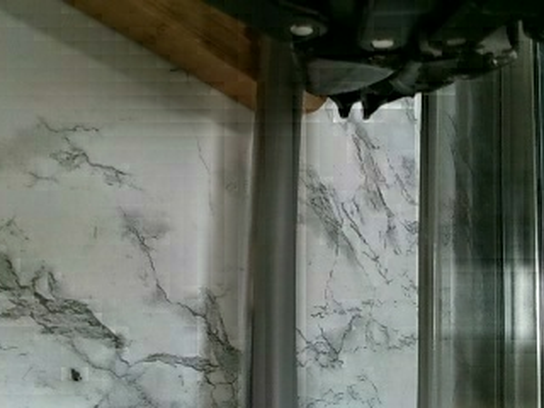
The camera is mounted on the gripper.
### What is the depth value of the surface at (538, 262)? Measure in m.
0.301 metres

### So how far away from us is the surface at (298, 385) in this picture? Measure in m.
0.230 metres

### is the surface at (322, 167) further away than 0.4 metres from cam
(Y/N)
N

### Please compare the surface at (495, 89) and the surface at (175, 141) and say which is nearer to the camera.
the surface at (175, 141)

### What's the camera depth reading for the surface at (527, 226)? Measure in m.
0.305 metres

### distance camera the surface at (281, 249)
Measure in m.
0.174 metres

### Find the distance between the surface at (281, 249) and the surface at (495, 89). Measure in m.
0.220 metres

